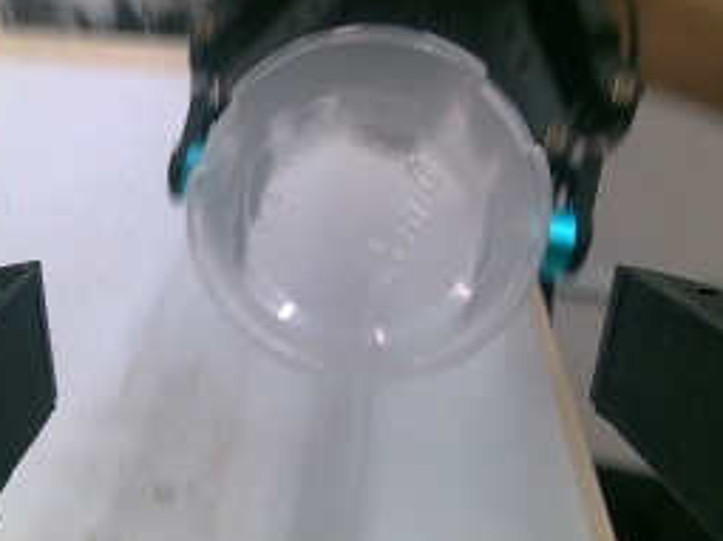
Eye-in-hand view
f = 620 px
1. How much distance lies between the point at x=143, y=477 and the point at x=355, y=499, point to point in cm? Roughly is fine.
8 cm
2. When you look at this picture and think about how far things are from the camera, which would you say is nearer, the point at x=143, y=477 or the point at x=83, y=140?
the point at x=143, y=477
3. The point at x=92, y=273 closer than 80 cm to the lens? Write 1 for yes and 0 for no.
1
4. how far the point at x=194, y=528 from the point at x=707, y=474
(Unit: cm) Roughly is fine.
19 cm
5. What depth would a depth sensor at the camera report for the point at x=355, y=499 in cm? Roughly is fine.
24 cm
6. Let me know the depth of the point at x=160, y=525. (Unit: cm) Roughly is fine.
22 cm
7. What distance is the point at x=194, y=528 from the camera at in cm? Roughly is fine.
22 cm
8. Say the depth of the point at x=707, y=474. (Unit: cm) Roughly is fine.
9 cm
